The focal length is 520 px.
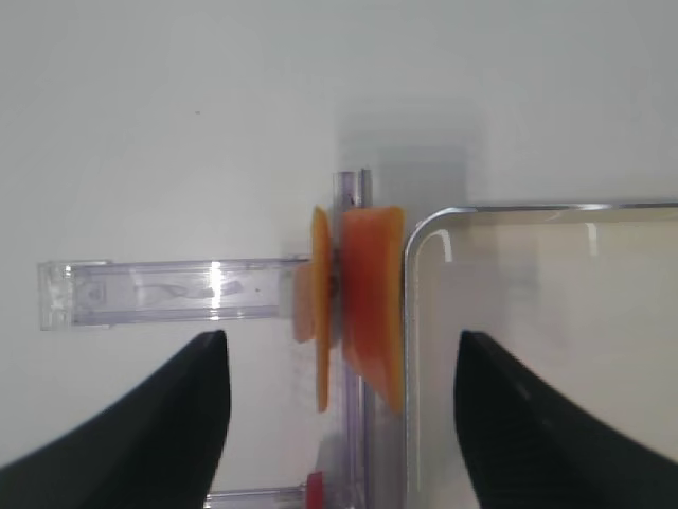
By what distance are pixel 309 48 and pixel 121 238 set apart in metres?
0.155

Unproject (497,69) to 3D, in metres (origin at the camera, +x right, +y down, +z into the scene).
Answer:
(0.092, -0.095, 0.307)

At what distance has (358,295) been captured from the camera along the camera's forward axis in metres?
0.260

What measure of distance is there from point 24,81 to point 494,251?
288 mm

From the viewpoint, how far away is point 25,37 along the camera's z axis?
0.297 meters

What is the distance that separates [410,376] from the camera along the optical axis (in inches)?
11.87

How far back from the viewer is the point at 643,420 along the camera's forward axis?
1.033ft

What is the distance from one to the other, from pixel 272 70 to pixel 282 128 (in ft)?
0.112

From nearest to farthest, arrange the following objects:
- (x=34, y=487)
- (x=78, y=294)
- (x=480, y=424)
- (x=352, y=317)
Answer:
(x=34, y=487) → (x=480, y=424) → (x=352, y=317) → (x=78, y=294)

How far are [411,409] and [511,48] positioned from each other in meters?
0.219

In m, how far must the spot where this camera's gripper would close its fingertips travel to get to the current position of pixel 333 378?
0.197

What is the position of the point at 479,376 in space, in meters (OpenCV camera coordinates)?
(0.027, 0.028, 0.102)

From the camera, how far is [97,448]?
0.072m

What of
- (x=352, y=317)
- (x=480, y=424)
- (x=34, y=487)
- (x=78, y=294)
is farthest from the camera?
(x=78, y=294)

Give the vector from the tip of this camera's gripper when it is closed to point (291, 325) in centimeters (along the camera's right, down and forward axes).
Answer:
(-3.0, 2.8, 18.6)

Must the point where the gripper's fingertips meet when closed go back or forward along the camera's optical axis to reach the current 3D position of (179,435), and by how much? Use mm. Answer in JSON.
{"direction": "back", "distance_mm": 34}

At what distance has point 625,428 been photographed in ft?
1.035

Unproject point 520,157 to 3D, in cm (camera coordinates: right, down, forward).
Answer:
(10.7, -4.4, 30.9)

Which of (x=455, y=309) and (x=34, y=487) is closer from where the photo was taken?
(x=34, y=487)

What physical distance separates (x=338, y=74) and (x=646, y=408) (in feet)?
0.891

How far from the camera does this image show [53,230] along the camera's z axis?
29.9cm

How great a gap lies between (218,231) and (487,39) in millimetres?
193

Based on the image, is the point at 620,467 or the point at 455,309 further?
the point at 455,309

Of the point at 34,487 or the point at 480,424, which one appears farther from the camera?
the point at 480,424

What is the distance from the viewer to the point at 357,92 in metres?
0.305

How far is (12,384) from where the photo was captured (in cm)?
30.1

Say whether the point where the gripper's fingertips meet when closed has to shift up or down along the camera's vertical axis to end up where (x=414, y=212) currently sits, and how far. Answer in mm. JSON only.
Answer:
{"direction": "up", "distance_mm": 39}
